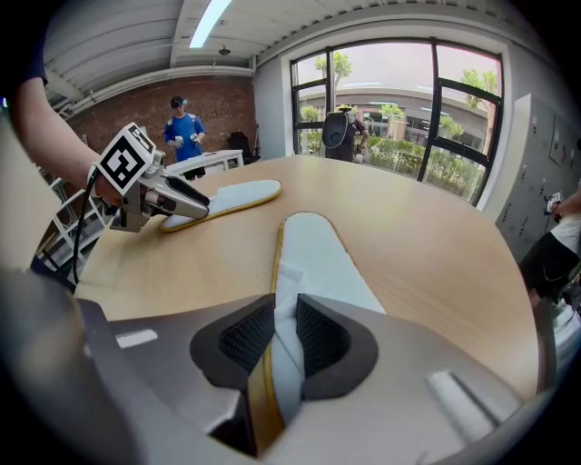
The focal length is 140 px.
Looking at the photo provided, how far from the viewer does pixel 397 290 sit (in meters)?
0.106

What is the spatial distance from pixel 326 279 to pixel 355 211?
0.507 ft

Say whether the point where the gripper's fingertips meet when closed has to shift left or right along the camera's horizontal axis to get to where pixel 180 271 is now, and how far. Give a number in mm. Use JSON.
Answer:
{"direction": "left", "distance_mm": 122}

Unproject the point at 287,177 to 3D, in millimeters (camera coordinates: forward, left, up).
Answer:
(397, 6, 153)

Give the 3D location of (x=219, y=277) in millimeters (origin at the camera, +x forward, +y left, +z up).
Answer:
(130, 73, -52)

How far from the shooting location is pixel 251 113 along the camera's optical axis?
273.9 cm

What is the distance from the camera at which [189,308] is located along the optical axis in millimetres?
100

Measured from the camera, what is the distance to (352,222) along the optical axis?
0.200 meters

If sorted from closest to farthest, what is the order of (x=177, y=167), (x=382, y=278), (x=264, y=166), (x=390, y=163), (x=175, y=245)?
(x=382, y=278), (x=175, y=245), (x=264, y=166), (x=177, y=167), (x=390, y=163)

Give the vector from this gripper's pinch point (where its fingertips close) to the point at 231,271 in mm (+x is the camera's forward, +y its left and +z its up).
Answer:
(30, 55, 7)

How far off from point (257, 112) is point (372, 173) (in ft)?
12.126

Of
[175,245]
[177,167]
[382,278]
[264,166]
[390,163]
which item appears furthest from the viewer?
[390,163]

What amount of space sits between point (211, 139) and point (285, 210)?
3.434 m

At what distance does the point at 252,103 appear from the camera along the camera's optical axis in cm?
260.5

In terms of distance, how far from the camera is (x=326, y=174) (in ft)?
1.358

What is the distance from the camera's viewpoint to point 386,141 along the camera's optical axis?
159.9 centimetres

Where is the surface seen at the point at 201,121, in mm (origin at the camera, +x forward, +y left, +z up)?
(2151, 1842, 2263)

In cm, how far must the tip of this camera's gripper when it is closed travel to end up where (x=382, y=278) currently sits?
10.3

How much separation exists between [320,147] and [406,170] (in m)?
1.603

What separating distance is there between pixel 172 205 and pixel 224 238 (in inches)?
4.30

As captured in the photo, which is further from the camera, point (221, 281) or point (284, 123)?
point (284, 123)

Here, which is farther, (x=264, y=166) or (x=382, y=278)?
(x=264, y=166)

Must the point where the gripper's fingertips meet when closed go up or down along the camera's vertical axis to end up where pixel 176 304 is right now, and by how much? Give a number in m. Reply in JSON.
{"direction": "down", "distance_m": 0.022}

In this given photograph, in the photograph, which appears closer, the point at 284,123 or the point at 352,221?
the point at 352,221

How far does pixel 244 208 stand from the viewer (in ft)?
0.817

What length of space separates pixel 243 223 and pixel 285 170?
0.340m

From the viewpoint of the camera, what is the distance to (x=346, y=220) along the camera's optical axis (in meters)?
0.204
